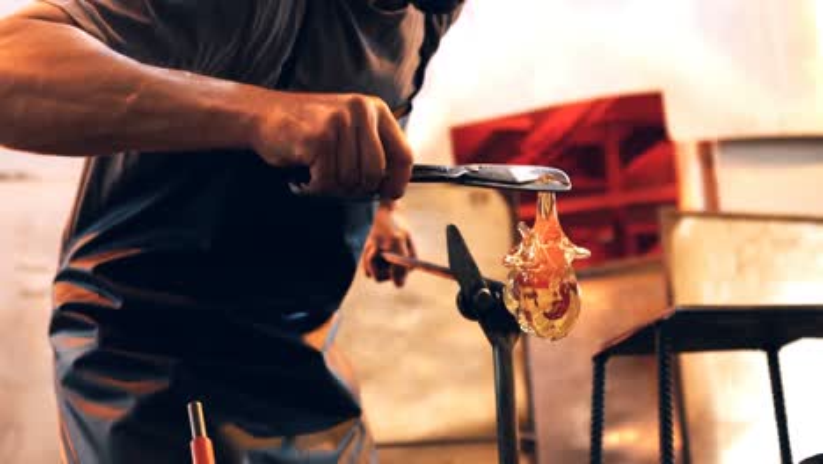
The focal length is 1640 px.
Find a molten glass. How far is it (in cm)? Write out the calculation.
Location: (544, 275)
Edge pixels: (544, 194), (544, 336)
Size in the image = 336 - 194 = 142 px
Actual size: about 12.7 cm
Depth = focal length * actual size / size in the image = 1640 * 12.7 / 142 = 146.7 cm
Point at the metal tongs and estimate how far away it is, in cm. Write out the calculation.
Location: (495, 176)
Edge pixels: (412, 173), (570, 180)
Size in the image = sqrt((570 - 412)^2 + (180 - 173)^2) = 158 px
Actual size: about 13.5 cm
Depth = focal length * actual size / size in the image = 1640 * 13.5 / 158 = 140.1 cm
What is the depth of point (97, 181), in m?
1.759
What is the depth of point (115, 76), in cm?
141.6
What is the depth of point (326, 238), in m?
1.815
